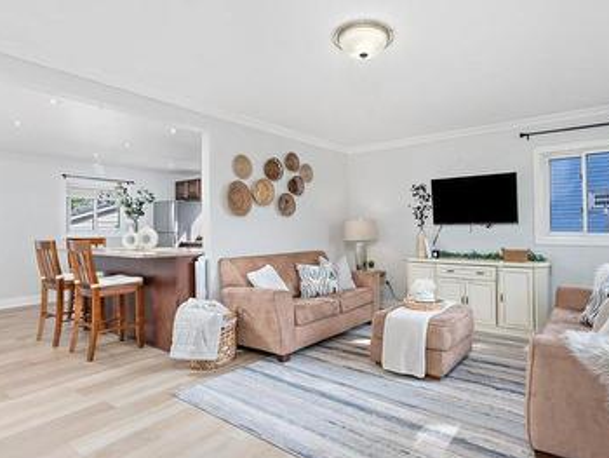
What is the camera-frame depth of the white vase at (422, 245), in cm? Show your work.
Edge pixels: (422, 230), (422, 258)
Physical span parallel to the image plane: about 34.5 cm
Apparent span = 258 - 230 = 28 px
Focal length: about 380 px
Depth = focal length * physical span / apparent span = 380 * 34.5 / 28 = 468.2 cm
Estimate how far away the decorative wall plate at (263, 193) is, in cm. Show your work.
Edge pixels: (263, 177), (263, 207)
Physical span parallel to the image plane: about 32.9 cm
Apparent span = 207 - 177 = 30 px
Depth = focal length * physical span / apparent span = 380 * 32.9 / 30 = 416.7 cm
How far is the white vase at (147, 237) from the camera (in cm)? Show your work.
Edge pixels: (147, 225), (147, 250)
Physical span parallel to the image plane: about 26.4 cm
Apparent span = 250 - 225 = 25 px
Depth = focal length * physical span / apparent span = 380 * 26.4 / 25 = 401.3 cm
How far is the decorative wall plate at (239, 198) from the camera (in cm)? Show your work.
Edge pixels: (239, 180), (239, 216)
Physical span parallel to the image plane: about 38.1 cm
Apparent span = 216 - 180 = 36 px
Depth = focal length * physical span / apparent span = 380 * 38.1 / 36 = 402.2 cm
